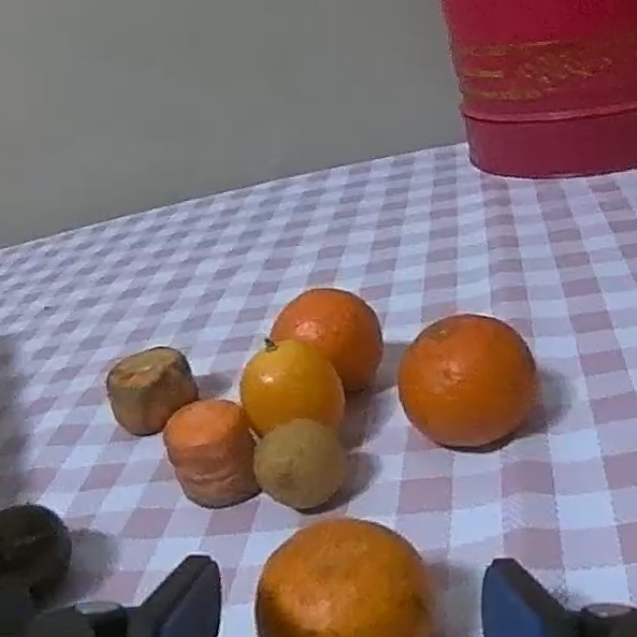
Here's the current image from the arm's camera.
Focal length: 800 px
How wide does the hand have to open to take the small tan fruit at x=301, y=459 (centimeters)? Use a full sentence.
The true width of the small tan fruit at x=301, y=459 is 2.5cm.

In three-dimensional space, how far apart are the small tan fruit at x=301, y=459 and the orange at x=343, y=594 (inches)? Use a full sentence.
A straight line from the small tan fruit at x=301, y=459 to the orange at x=343, y=594 would be 3.7in long.

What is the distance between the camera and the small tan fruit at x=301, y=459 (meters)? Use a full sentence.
From the lens, the small tan fruit at x=301, y=459 is about 0.220m away.

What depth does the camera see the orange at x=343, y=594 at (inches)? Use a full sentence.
The camera is separated from the orange at x=343, y=594 by 5.1in.

